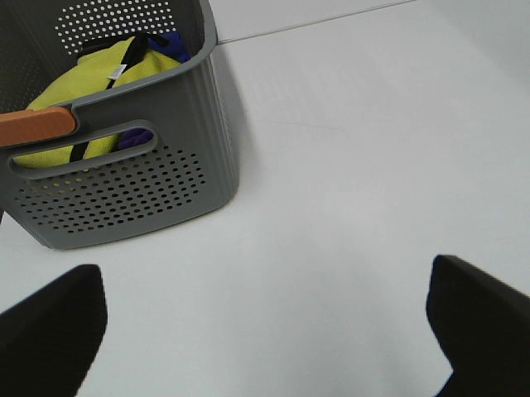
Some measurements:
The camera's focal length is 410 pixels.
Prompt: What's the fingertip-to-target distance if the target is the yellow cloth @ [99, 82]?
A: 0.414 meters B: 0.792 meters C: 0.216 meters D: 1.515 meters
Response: A

